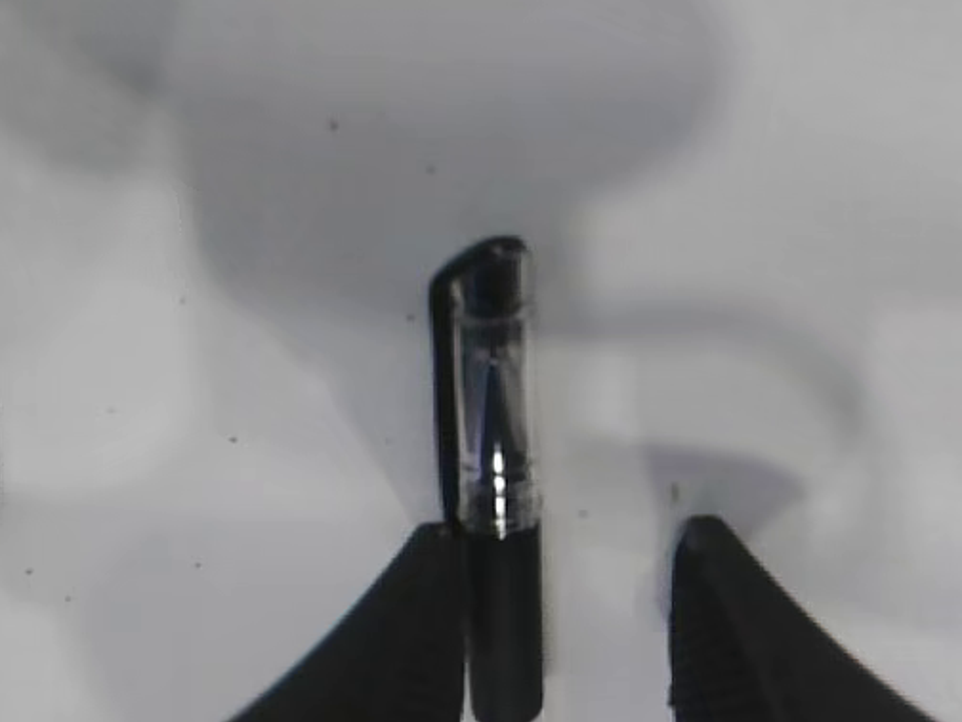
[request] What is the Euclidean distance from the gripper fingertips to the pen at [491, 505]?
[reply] The fingertips are 16 mm from the pen at [491, 505].
